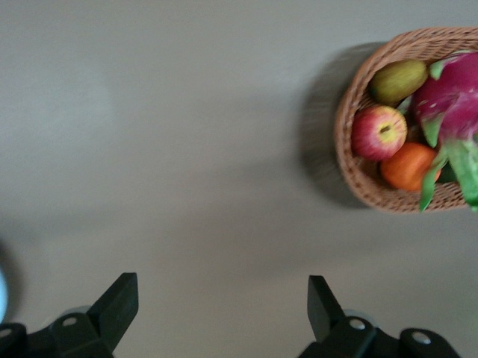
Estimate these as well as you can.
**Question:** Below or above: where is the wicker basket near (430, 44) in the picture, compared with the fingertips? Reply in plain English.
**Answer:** The wicker basket near (430, 44) appears above the fingertips in the picture.

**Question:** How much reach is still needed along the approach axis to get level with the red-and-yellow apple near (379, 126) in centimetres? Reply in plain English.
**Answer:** About 20.6 cm along the axis.

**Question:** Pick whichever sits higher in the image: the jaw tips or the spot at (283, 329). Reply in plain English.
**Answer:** In the image, the jaw tips appear higher than the spot at (283, 329).

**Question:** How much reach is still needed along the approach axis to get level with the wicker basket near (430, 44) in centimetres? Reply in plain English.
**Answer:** About 22.1 cm along the axis.

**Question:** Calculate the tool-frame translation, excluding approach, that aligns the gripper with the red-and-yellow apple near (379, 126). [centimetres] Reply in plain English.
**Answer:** Shift 18.1 cm right and 11.4 cm up.

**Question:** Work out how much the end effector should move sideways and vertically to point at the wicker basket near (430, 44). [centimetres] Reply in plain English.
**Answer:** Shift it 25.1 cm right and 21.9 cm up.

